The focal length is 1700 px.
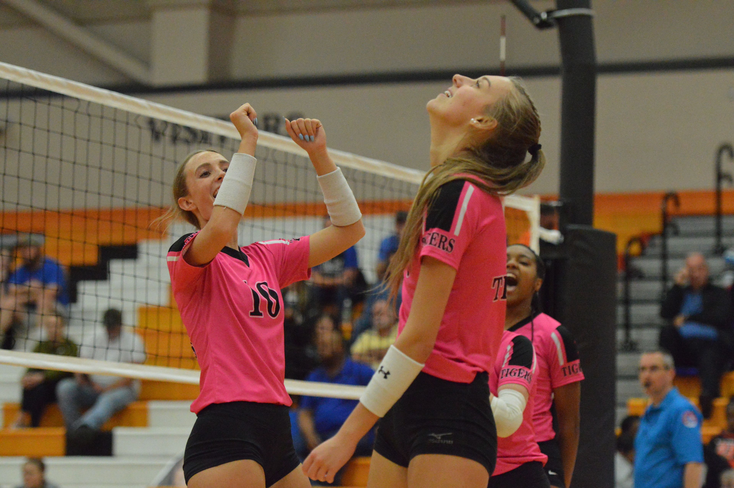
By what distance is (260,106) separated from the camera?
23.6 meters

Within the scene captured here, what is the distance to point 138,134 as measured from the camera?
24.1 m

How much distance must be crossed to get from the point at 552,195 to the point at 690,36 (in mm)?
2757

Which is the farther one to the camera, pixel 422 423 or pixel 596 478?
pixel 596 478

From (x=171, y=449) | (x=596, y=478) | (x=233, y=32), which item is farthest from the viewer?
(x=233, y=32)

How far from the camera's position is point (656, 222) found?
2216cm

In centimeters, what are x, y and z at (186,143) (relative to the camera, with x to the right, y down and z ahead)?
(-235, -131, 2216)

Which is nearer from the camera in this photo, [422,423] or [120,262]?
[422,423]

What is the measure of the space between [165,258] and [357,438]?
17.5 m

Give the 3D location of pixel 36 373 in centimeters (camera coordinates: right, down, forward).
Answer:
(-317, 124, 1630)

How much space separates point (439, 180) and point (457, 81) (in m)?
0.55

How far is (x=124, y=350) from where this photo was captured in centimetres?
1240

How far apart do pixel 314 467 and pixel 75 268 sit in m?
17.5

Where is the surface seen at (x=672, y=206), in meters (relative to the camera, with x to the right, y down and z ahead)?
(4.00, -0.49, 22.30)

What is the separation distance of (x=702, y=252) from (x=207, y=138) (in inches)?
240

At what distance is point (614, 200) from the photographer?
73.5ft

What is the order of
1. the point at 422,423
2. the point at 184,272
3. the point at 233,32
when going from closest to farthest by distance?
the point at 422,423, the point at 184,272, the point at 233,32

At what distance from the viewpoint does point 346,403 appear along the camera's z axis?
14.0 m

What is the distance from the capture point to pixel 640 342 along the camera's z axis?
62.0 feet

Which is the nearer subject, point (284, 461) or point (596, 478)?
point (284, 461)

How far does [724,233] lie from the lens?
20875 millimetres

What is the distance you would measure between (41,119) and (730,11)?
9941 millimetres

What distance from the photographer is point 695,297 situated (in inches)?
651
